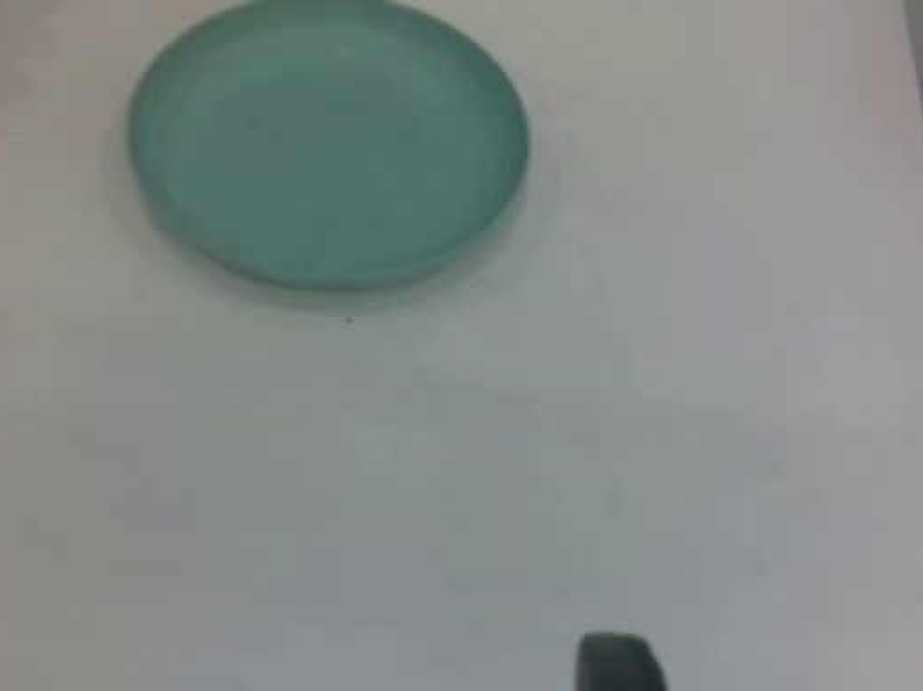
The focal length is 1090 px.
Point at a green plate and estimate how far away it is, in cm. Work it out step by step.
Position in the image: (330, 144)
Opposite edges: (130, 144), (528, 144)
Size in pixels = 528 - 130 = 398 px
Physical size: about 20.3 cm
Distance from the camera = focal length * physical size / size in pixels = 1090 * 20.3 / 398 = 55.6 cm
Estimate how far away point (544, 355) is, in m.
0.525
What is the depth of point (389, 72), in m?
0.602
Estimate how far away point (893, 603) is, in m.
0.470
